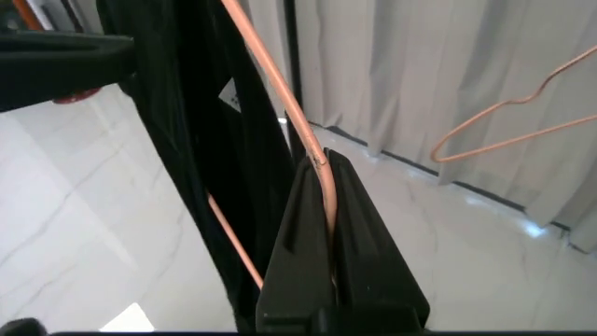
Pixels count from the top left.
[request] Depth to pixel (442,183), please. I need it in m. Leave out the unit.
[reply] 1.449
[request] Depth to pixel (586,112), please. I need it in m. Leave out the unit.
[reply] 0.959
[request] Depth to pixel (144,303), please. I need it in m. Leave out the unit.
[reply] 1.162
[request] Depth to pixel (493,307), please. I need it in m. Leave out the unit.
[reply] 1.038
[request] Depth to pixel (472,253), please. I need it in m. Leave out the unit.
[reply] 1.194
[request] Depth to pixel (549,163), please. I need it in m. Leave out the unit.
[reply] 1.132
